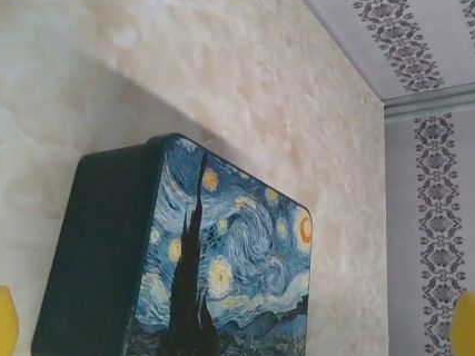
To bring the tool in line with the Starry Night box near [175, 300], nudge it left.
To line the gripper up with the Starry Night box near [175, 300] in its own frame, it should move 2.9 centimetres left and 8.8 centimetres down.
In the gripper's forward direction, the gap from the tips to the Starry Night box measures 9.1 centimetres.
